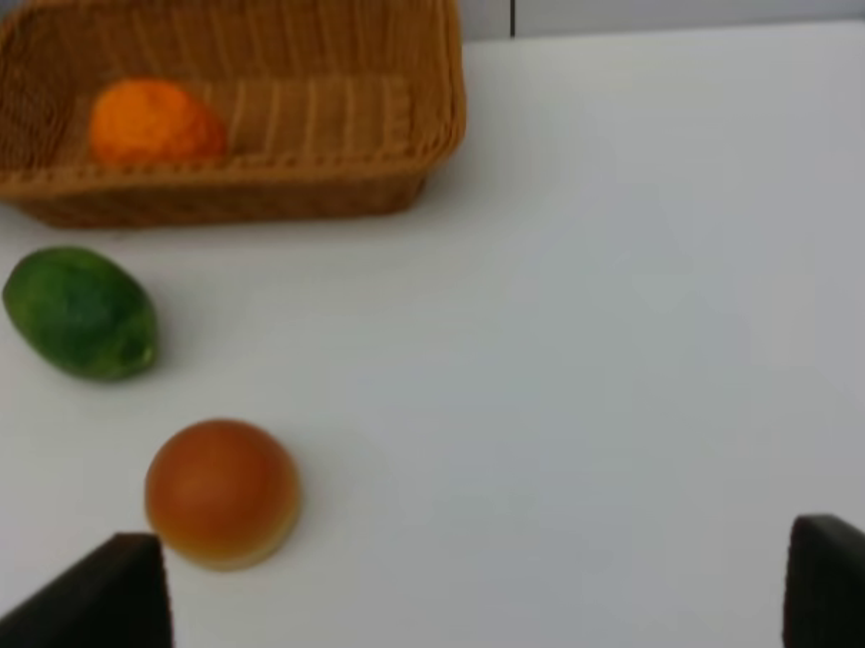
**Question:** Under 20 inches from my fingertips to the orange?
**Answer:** Yes.

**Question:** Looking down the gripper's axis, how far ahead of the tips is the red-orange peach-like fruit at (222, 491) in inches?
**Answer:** 8.5 inches.

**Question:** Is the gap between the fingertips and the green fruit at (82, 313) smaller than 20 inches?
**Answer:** Yes.

